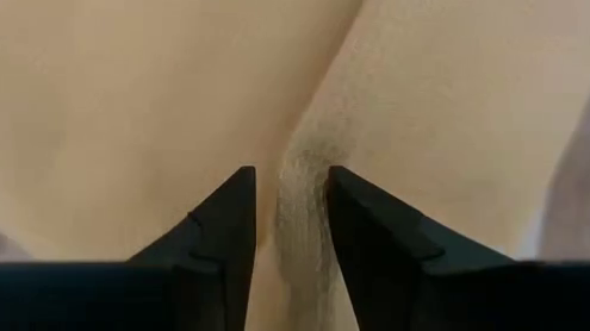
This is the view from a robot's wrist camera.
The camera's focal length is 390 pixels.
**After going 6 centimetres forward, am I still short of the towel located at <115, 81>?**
no

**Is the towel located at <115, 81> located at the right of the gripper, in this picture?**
no

